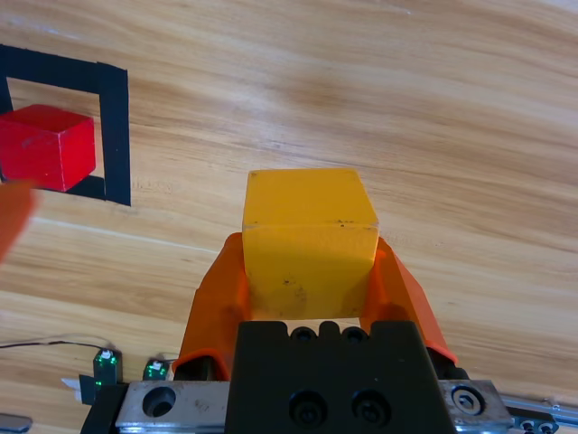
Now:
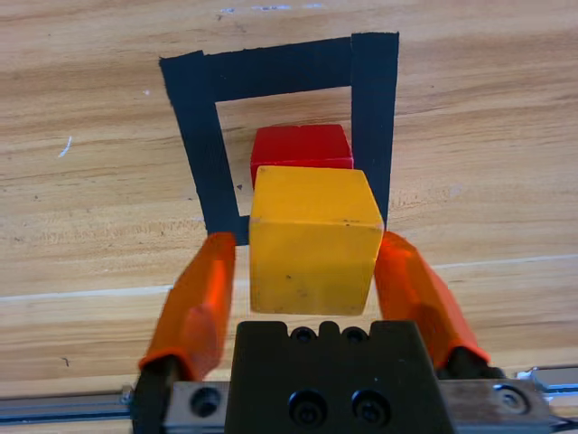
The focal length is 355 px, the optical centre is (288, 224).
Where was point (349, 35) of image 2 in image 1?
[95, 62]
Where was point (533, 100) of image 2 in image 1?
[218, 139]
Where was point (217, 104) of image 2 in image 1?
[7, 78]
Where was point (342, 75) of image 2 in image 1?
[93, 86]
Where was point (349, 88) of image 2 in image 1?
[98, 95]
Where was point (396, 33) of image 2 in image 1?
[125, 70]
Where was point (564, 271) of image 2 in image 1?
hidden
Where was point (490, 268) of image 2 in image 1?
[209, 255]
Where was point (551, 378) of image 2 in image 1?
hidden
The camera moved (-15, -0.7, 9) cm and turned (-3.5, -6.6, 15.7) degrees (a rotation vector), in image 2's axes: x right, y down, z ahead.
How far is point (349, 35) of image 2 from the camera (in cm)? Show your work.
Match in image 1: (95, 62)
Lens distortion: small
Corrected for the turn = (95, 62) rotated by (3.5, 6.6, -15.7) degrees = (103, 98)
Shift in x = 103 − 349 = -246 px
Pixels from centre = 103 − 288 = -185 px
Depth = (focal length × move right − pixels from centre × move ahead) / shift = (355 × (-15) − (-185) × 9) / (-246) = (-5325 − (-1665)) / (-246) = -3660 / (-246) = 14.9 cm
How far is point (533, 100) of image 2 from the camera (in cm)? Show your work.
Match in image 1: (218, 139)
Lens distortion: small
Corrected for the turn = (218, 139) rotated by (3.5, 6.6, -15.7) degrees = (235, 134)
Shift in x = 235 − 533 = -298 px
Pixels from centre = 235 − 288 = -53 px
Depth = (focal length × move right − pixels from centre × move ahead) / shift = (355 × (-15) − (-53) × 9) / (-298) = (-5325 − (-477)) / (-298) = -4848 / (-298) = 16.3 cm
